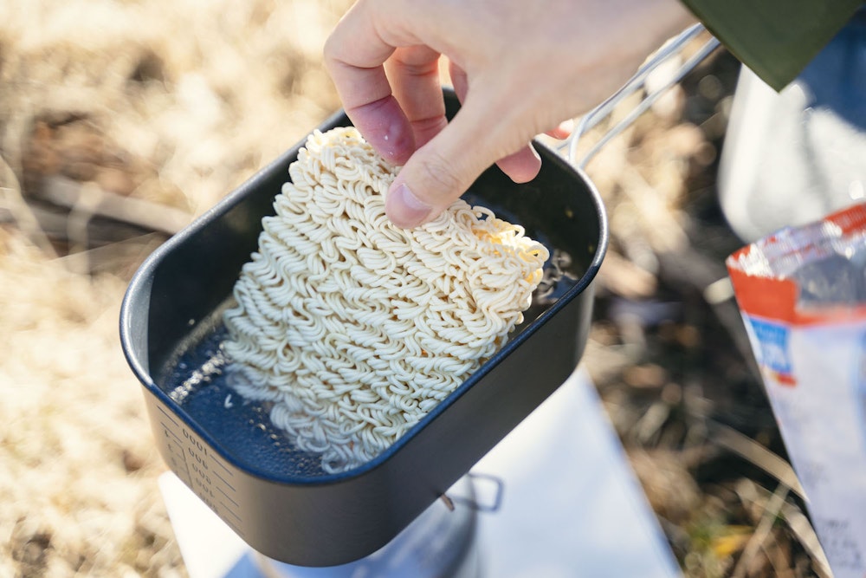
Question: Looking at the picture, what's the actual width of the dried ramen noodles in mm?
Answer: approximately 102 millimeters

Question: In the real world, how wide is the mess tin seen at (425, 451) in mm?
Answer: approximately 153 millimeters

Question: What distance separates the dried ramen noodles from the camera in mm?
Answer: approximately 523 millimeters

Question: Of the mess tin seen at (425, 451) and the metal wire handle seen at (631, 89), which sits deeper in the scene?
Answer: the metal wire handle

